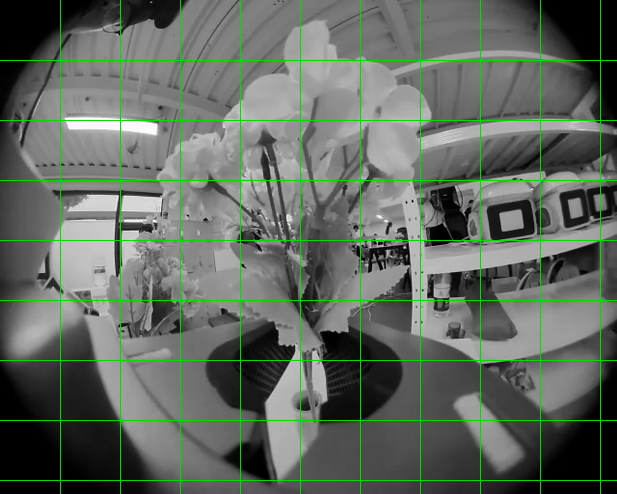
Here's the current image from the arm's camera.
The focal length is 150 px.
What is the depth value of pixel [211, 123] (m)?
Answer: The camera is 1.41 m from pixel [211, 123].
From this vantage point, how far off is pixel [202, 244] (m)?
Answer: The depth is 2.30 m.
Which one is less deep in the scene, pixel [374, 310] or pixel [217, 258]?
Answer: I'd say pixel [374, 310].
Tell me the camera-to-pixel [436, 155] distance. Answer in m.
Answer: Roughly 0.44 m from the viewpoint.
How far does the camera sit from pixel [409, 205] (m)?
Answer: Maybe 0.43 m.
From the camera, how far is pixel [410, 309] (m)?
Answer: Maybe 1.42 m.
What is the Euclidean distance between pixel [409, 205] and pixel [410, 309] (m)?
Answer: I get 1.56 m.
